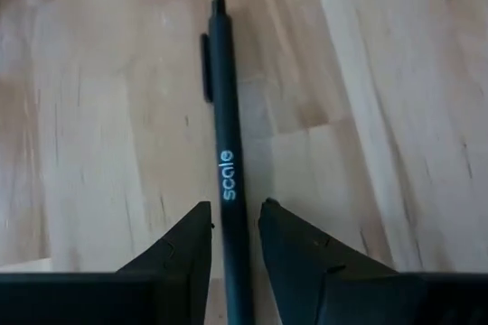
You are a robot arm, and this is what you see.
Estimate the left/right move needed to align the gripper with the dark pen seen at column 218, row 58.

left by 0.008 m

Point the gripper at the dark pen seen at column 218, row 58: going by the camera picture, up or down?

up

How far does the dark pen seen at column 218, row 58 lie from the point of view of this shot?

~0.114 m

